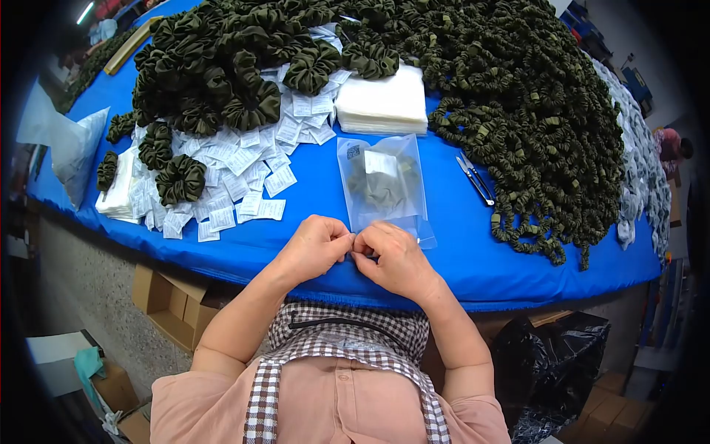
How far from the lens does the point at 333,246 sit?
0.865ft

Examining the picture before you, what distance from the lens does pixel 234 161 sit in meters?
0.300

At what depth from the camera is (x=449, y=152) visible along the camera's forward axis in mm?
358

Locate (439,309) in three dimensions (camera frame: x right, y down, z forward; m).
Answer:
(0.104, 0.111, 0.261)

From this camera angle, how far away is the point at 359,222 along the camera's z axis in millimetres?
302

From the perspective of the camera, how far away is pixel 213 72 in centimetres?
22.1

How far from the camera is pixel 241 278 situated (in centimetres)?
33.8

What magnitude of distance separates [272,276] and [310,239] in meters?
0.061

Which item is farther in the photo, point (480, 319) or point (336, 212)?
point (480, 319)

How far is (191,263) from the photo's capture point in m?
0.329

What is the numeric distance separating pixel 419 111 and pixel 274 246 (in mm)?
310

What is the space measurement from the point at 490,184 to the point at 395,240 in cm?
22.4

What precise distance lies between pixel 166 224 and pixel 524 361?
784 millimetres

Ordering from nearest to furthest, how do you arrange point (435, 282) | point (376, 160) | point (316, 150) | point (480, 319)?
point (435, 282) < point (376, 160) < point (316, 150) < point (480, 319)

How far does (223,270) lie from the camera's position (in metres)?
0.334

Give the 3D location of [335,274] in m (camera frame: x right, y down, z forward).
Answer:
(-0.031, 0.072, 0.311)

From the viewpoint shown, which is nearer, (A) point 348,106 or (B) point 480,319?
(A) point 348,106

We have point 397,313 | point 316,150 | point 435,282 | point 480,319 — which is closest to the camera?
point 435,282

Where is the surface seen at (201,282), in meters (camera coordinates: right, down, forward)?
(-0.723, 0.278, 0.852)

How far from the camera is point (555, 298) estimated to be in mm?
330

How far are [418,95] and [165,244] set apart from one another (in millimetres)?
533

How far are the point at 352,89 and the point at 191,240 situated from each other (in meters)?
0.378
